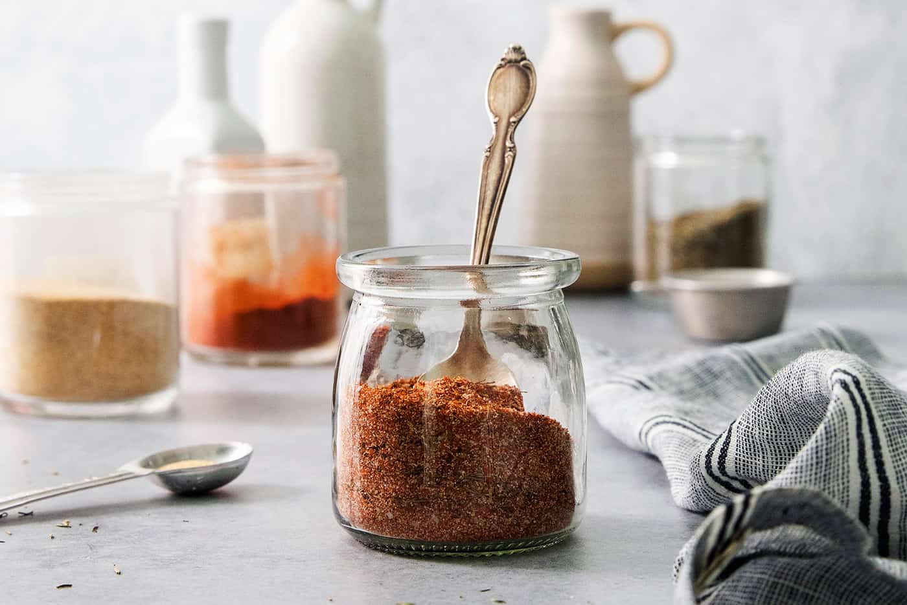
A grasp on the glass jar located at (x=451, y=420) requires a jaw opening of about 64 millimeters.
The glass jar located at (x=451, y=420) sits 444 millimeters from the camera.
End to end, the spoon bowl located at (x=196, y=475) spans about 38 millimeters.
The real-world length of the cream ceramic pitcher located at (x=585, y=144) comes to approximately 144 millimeters.
